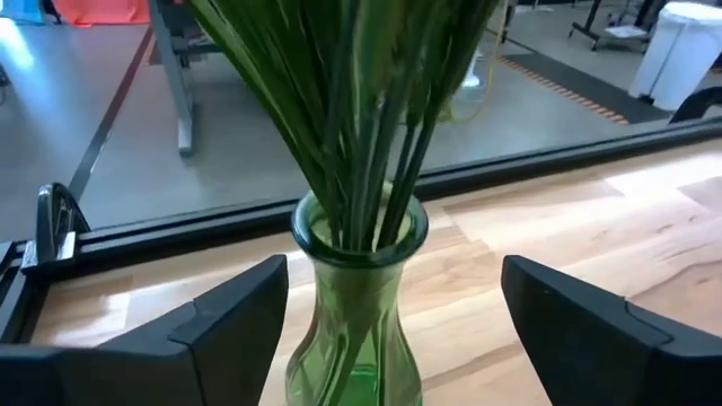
The photo places the black frame rail near (170, 230) at a depth of 251 millimeters.
The arm's lateral step to align the jaws with the black frame rail near (170, 230) is 144 millimeters left.
